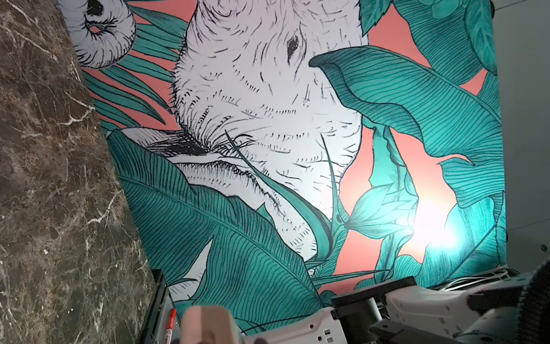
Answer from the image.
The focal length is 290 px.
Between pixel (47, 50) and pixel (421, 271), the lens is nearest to pixel (47, 50).
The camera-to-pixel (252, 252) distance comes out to 76.7 cm.
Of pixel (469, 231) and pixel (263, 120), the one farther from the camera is pixel (469, 231).
